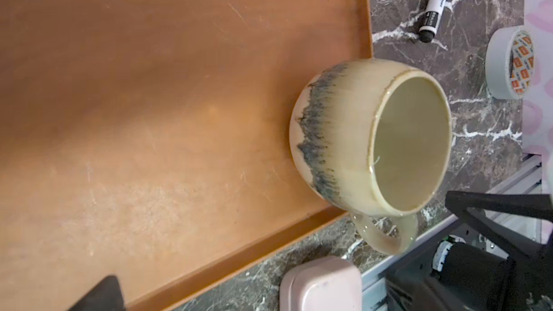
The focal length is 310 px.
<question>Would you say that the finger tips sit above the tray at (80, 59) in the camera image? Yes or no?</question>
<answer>no</answer>
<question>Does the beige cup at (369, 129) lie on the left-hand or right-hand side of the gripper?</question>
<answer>right</answer>
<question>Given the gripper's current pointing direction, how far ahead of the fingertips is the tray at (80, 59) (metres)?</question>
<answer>0.104 metres</answer>
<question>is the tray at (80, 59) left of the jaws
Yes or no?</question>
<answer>yes</answer>
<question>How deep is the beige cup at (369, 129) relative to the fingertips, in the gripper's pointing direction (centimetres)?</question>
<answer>8.4 centimetres</answer>
